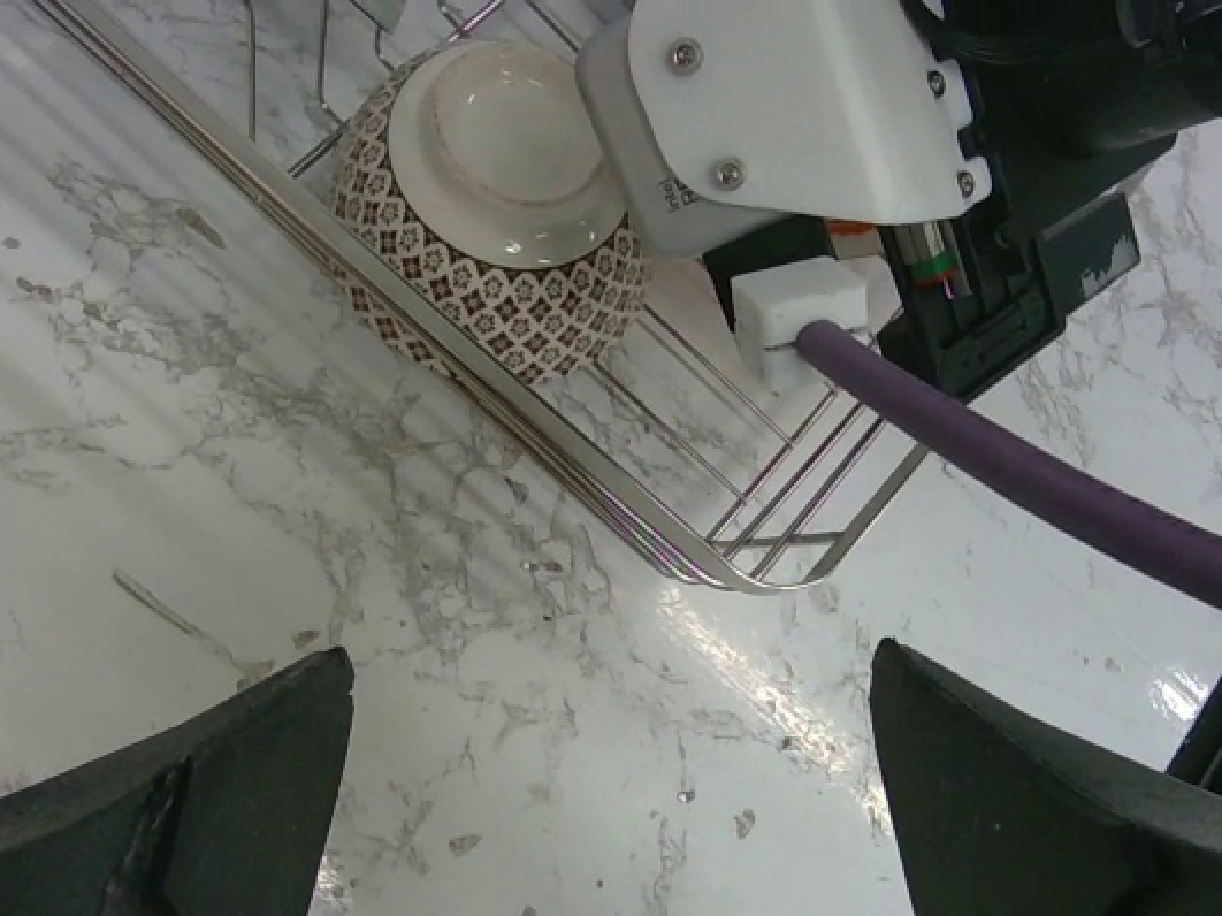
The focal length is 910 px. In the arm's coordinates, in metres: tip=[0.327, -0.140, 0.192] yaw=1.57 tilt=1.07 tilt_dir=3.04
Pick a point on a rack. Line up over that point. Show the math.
Rack: at (726, 505)
Going straight down, the gripper lands at: (519, 698)
Gap right in the image ≈ 0.080 m
Gap up in the image ≈ 0.075 m
Image right, in the arm's axes = (cos(yaw), sin(yaw)) = (cos(1.57), sin(1.57)) = (0.001, 1.000)
Image up, in the arm's axes = (-sin(yaw), cos(yaw)) = (-1.000, 0.001)
Move = gap right · image right + gap up · image up = 0.080 · (0.001, 1.000) + 0.075 · (-1.000, 0.001) = (-0.075, 0.080) m
Target = tip + move = (0.327, -0.140) + (-0.075, 0.080) = (0.252, -0.060) m
Length of the move = √((-0.075)² + 0.080²) = 0.110 m
Lined up already (within 0.02 m)? 0.110 ≥ 0.02, so no
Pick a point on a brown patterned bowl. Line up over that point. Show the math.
Brown patterned bowl: at (475, 178)
Going straight down, the gripper lands at: (519, 698)
Gap right in the image ≈ -0.023 m
Gap up in the image ≈ 0.144 m
Image right, in the arm's axes = (cos(yaw), sin(yaw)) = (cos(1.57), sin(1.57)) = (0.001, 1.000)
Image up, in the arm's axes = (-sin(yaw), cos(yaw)) = (-1.000, 0.001)
Move = gap right · image right + gap up · image up = -0.023 · (0.001, 1.000) + 0.144 · (-1.000, 0.001) = (-0.144, -0.023) m
Target = tip + move = (0.327, -0.140) + (-0.144, -0.023) = (0.183, -0.163) m
Length of the move = √((-0.144)² + (-0.023)²) = 0.146 m
Lined up already (within 0.02 m)? 0.146 ≥ 0.02, so no
